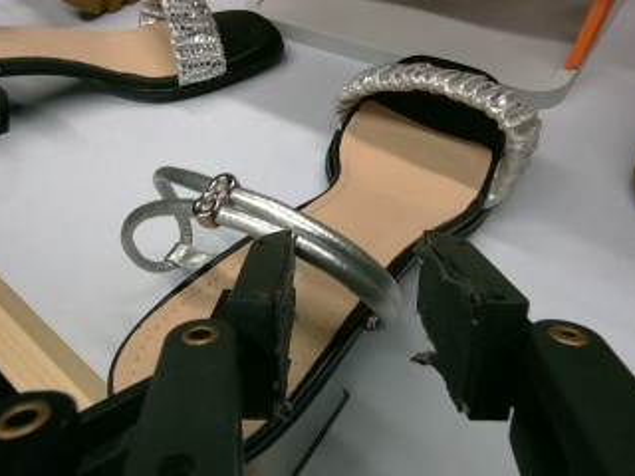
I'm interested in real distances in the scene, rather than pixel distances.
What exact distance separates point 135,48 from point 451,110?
21.5 cm

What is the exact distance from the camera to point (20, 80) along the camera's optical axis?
12.31 inches

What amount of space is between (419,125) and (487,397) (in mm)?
170

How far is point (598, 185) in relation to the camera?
0.20m

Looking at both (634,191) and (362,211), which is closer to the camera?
(362,211)

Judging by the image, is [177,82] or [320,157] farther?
[177,82]

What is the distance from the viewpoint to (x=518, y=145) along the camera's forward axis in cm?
17.4

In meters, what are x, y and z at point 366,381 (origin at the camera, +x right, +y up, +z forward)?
(0.018, -0.052, 0.156)

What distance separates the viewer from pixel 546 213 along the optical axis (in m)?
0.20

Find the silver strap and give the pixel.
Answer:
[316,233]

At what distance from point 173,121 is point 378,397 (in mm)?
202

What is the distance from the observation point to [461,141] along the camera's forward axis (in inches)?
8.17

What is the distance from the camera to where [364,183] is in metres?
0.19

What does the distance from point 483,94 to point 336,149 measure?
0.237 ft

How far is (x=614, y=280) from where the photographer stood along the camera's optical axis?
173 millimetres

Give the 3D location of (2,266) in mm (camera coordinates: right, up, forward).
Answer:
(-150, -14, 204)

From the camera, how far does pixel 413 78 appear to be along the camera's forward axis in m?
0.19

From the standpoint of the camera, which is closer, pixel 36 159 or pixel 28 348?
pixel 28 348
